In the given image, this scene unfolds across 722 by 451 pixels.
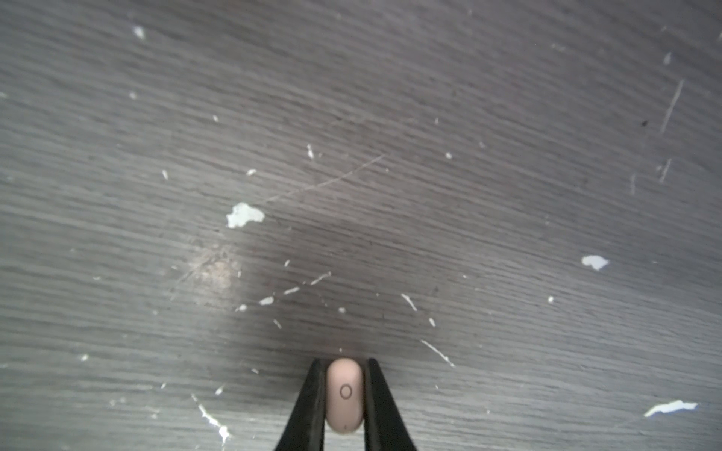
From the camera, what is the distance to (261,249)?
0.269 ft

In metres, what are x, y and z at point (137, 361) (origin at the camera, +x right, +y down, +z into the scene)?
(-0.071, 0.043, 0.086)

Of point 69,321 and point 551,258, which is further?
point 551,258

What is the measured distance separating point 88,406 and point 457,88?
159mm

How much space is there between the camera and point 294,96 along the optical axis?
72 mm

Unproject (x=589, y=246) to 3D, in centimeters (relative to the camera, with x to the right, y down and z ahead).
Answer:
(9.8, 0.7, 10.1)

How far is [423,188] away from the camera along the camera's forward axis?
0.278 feet

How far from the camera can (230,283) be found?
3.28 inches

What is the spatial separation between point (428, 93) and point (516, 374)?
0.118m

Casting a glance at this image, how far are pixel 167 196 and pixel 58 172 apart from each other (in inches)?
1.08

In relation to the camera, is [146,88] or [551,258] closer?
[146,88]

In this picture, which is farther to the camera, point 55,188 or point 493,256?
point 493,256

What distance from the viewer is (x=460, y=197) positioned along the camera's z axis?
0.087 metres

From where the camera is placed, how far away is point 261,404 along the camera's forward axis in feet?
0.319

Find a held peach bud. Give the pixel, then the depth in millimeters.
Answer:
(344, 394), 86 millimeters

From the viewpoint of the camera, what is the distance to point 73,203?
7.1cm

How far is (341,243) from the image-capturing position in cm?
8.5

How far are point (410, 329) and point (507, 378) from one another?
0.056 m
